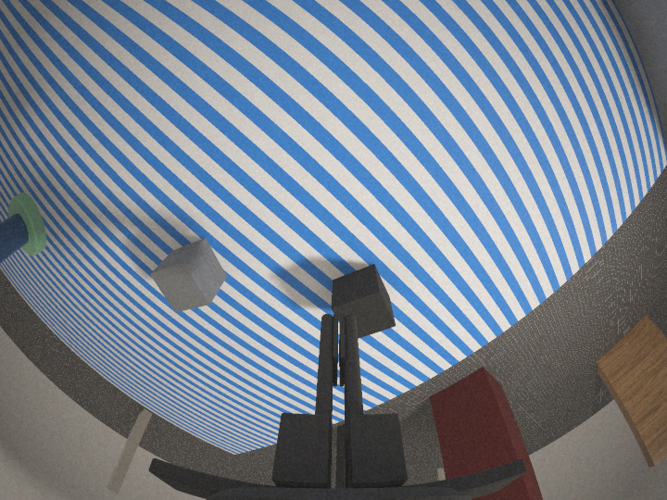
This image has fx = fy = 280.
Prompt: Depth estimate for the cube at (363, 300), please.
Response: 20 cm

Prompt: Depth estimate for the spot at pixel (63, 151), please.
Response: 18 cm

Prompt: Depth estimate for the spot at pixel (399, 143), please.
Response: 18 cm

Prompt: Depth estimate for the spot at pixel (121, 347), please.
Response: 31 cm

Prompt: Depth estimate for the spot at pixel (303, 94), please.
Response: 17 cm

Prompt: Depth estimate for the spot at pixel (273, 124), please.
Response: 18 cm

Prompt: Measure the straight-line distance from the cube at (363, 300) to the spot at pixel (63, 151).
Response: 34 cm

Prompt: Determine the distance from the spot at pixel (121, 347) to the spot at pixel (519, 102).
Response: 56 cm

